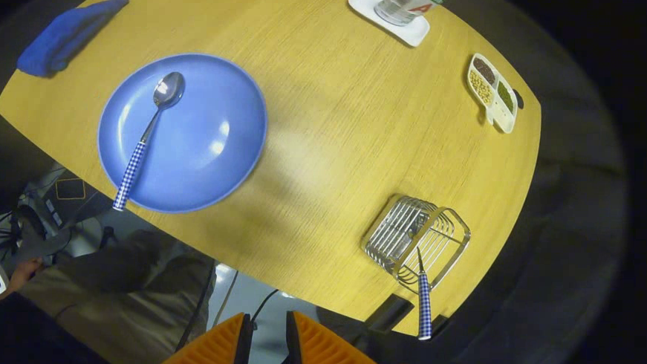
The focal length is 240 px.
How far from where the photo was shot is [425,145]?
1.127 feet

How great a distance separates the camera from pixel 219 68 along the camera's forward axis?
24.3 centimetres

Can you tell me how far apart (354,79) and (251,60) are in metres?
0.136

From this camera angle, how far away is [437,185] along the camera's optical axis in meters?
0.355

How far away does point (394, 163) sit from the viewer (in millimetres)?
331

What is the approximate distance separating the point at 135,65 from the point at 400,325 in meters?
0.648

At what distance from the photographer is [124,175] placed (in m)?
0.203

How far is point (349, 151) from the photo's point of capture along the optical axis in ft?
1.022

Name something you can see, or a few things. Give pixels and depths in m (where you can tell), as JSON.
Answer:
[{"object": "folded blue cloth", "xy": [68, 36]}, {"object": "small divided tray", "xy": [493, 92]}, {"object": "wooden table", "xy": [340, 121], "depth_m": 0.304}, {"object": "white coaster", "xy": [414, 35]}, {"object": "wire cutlery holder", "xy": [411, 235]}, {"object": "fork", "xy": [423, 304], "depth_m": 0.219}]

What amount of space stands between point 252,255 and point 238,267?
0.087ft

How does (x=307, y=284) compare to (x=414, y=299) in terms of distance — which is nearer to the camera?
(x=307, y=284)

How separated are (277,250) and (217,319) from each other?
1062 mm

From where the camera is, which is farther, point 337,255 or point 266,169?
point 337,255

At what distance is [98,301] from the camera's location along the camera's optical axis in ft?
0.613

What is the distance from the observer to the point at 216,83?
0.826ft

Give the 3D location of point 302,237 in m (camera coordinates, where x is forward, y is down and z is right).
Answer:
(0.302, 0.081, -0.025)

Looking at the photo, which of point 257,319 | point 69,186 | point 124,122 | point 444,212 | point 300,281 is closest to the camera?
point 124,122

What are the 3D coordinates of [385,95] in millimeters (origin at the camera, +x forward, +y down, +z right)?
(320, -142, 93)
